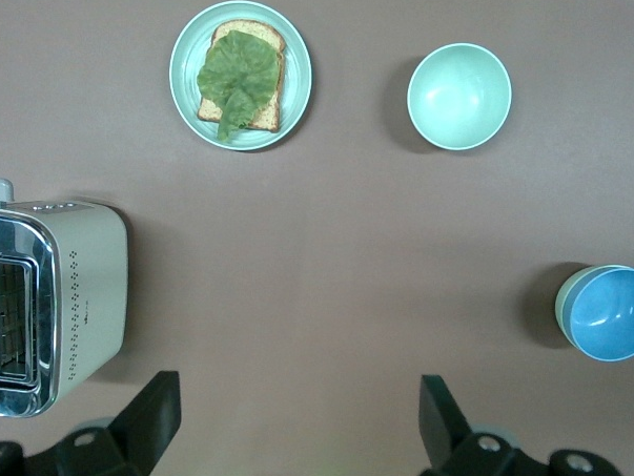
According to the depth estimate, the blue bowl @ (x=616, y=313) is 58.4 centimetres from the camera.
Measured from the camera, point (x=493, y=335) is 62.4 centimetres away.
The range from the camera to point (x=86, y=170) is 62.3 centimetres.
